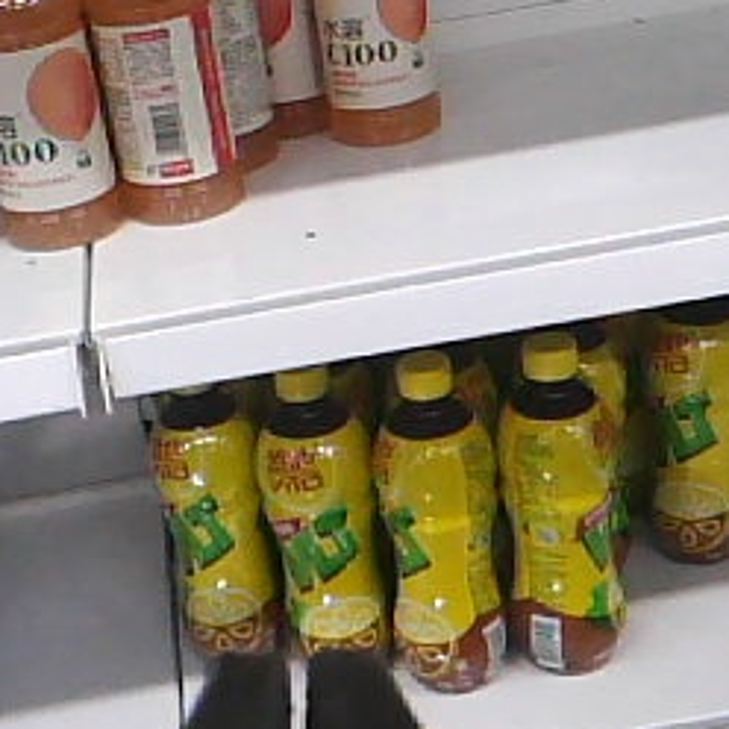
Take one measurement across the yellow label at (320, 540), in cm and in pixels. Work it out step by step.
Actual size: about 5.5 cm
Opposite edges: (276, 546), (373, 535)
Apparent size = sqrt((373 - 276)^2 + (546 - 535)^2) = 98 px
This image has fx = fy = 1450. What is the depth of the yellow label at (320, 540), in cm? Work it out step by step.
Distance = focal length * actual size / apparent size = 1450 * 5.5 / 98 = 81.4 cm
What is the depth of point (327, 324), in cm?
66.1
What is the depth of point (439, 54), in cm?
95.4
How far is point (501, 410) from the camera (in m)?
0.799
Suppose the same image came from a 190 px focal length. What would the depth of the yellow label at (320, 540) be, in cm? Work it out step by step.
Distance = focal length * actual size / apparent size = 190 * 5.5 / 98 = 10.7 cm
